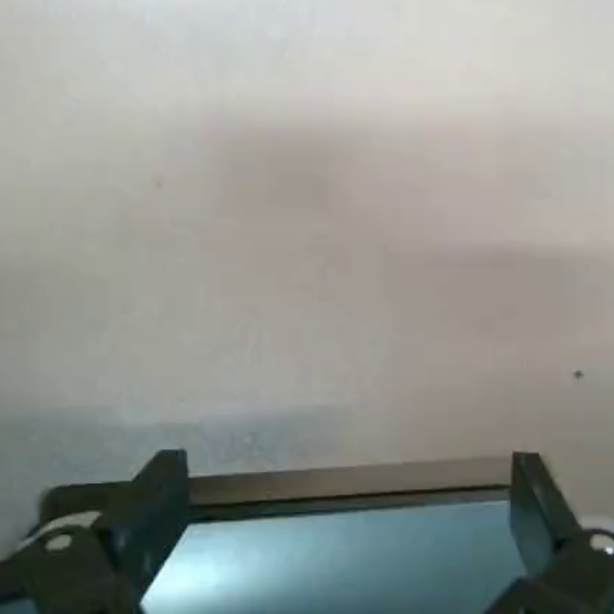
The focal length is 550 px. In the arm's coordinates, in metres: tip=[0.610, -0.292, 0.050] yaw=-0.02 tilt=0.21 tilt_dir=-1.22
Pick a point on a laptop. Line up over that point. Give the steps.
Laptop: pixel (353, 549)
Going straight down, the gripper lands at: (352, 373)
Error right in the picture ≈ -0.002 m
Error up in the picture ≈ -0.073 m
Picture right, in the arm's axes = (cos(yaw), sin(yaw)) = (cos(-0.02), sin(-0.02)) = (1.000, -0.020)
Picture up, in the arm's axes = (-sin(yaw), cos(yaw)) = (0.020, 1.000)
Move = error right × picture right + error up × picture up = -0.002 × (1.000, -0.020) + (-0.073) × (0.020, 1.000) = (-0.003, -0.073) m
New position = tip + move = (0.610, -0.292) + (-0.003, -0.073) = (0.607, -0.365) m
Distance to move = √((-0.003)² + (-0.073)²) = 0.073 m
Lined up before the move (within 0.02 m)? 0.073 ≥ 0.02, so no
